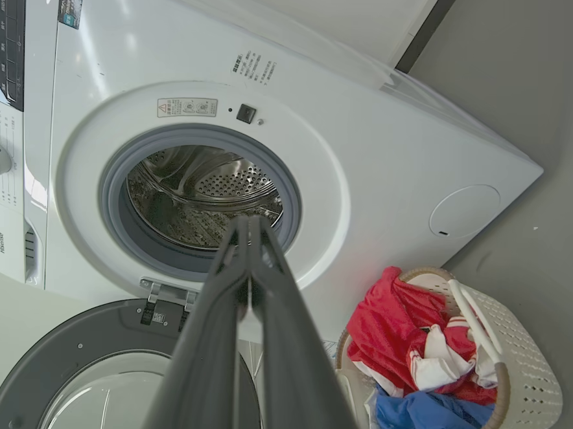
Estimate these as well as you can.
Query: What is the Euclidean distance between point column 197, row 2 and the washing machine at column 384, row 172?
Result: ~13.1 inches
Query: Where along the depth axis is point column 373, row 178, counting from the camera?
Result: ~19.4 inches
Query: Tell me the distance between the camera and the washing machine at column 384, row 172.
Result: ~19.3 inches
Query: Tell me the distance between the camera and point column 197, row 2.
Result: ~13.5 inches
Query: Say the depth of point column 411, row 308.
Result: ~22.1 inches
Query: Quick one: point column 464, row 385 or point column 489, row 100, which is farther out from the camera?
Result: Point column 489, row 100
